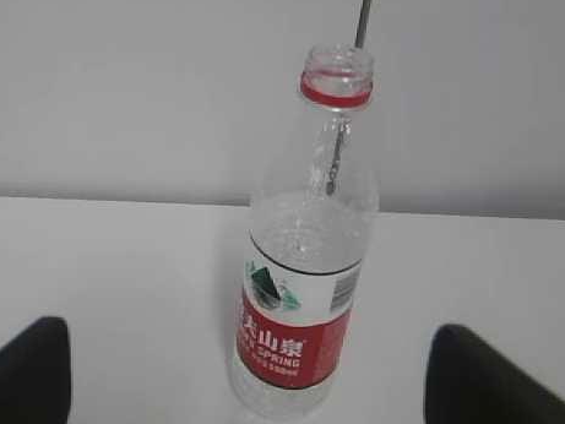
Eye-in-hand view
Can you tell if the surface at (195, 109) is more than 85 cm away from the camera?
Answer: No.
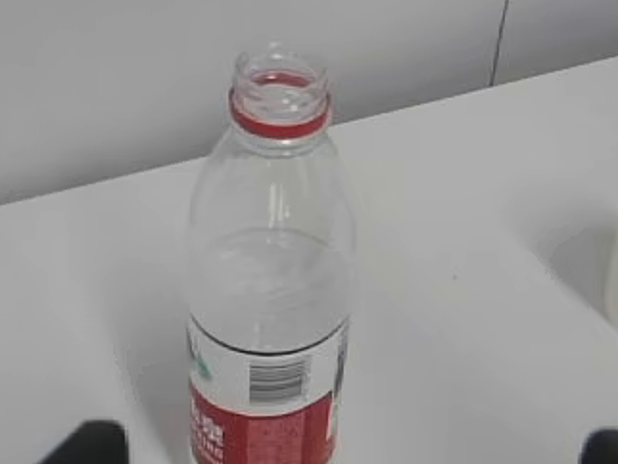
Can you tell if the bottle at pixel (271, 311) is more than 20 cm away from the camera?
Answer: Yes.
